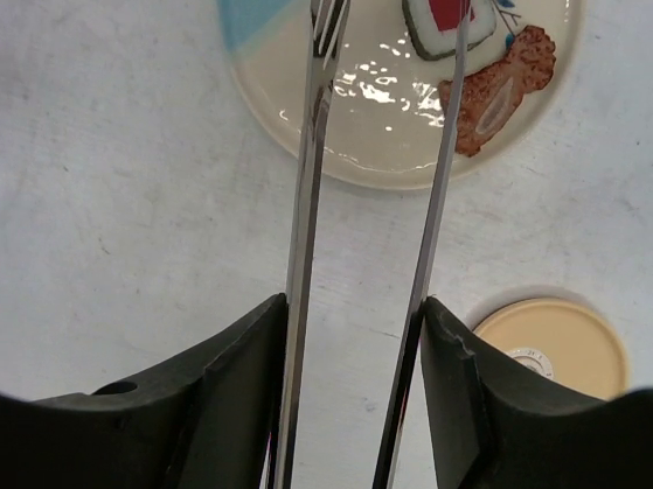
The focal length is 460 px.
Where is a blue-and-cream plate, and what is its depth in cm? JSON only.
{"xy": [349, 154], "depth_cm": 28.0}
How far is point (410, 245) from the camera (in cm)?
29.9
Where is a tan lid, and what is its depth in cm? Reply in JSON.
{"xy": [548, 347], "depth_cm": 30.2}
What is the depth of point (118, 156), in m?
0.29
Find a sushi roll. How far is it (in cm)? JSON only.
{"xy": [443, 11], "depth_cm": 23.7}
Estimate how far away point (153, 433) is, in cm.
5.8
